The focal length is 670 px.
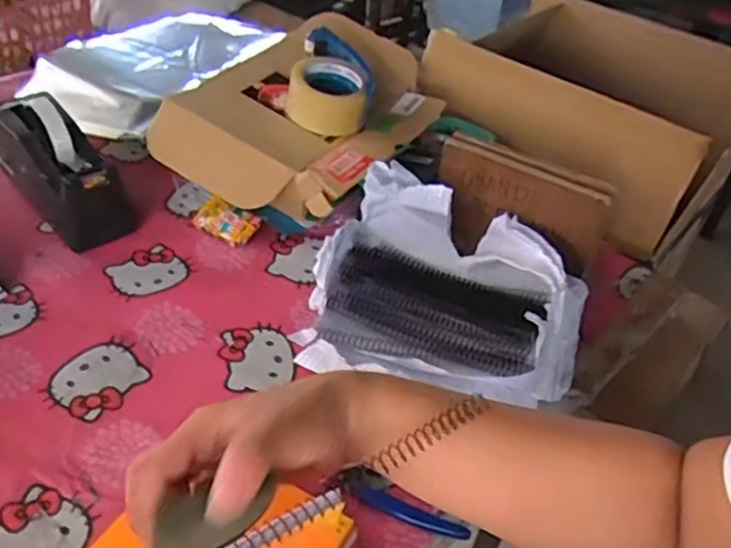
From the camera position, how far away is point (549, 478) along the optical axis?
380 millimetres

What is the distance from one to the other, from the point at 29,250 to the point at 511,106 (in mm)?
640

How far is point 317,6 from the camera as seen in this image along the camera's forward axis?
8.081 ft

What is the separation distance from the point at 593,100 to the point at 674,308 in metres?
0.272

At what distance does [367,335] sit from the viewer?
65.6 centimetres

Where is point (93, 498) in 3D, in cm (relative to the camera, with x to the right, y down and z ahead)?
(-21.4, 17.7, 51.9)

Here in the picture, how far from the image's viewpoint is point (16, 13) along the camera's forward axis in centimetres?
157.8

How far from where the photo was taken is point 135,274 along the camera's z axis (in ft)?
2.333

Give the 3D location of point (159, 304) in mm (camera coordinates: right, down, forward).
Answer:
(-212, 32, 682)

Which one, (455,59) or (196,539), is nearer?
(196,539)

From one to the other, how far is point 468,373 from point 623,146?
0.400m

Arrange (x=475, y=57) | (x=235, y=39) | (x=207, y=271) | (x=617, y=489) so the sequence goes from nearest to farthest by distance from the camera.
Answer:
1. (x=617, y=489)
2. (x=207, y=271)
3. (x=475, y=57)
4. (x=235, y=39)

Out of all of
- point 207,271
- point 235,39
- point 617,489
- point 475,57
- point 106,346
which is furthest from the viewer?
point 235,39

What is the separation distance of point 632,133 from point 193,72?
0.599 metres

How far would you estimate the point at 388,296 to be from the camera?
0.717 m

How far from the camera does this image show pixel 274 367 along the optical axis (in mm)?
638

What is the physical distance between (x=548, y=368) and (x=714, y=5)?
1649 millimetres

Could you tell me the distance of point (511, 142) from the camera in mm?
978

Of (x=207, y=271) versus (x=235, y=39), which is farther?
(x=235, y=39)

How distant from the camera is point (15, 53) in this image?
1.618m

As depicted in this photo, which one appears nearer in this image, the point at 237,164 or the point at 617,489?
the point at 617,489

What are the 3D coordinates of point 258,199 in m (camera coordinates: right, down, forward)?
(-0.123, -0.086, 0.764)

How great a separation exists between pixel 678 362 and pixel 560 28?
2.032ft
